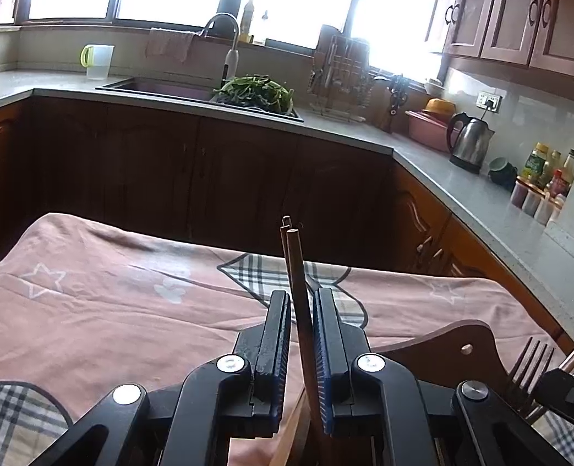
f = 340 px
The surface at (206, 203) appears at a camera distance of fifty inches.
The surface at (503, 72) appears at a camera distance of forty-four inches.
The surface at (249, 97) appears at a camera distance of fifty inches.
